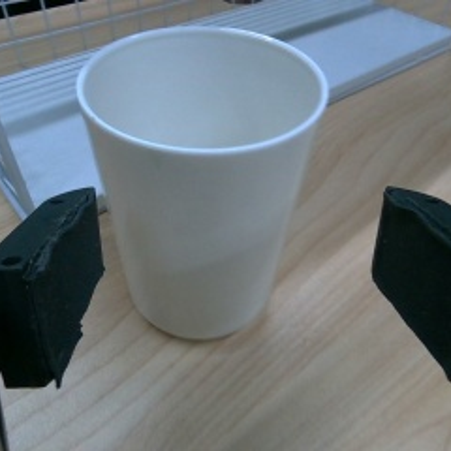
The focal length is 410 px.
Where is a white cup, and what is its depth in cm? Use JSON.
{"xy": [203, 98], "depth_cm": 16.1}
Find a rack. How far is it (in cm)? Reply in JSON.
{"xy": [6, 49], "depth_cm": 34.5}
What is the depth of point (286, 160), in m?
0.115
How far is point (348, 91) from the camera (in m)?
0.305
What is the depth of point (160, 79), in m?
0.154
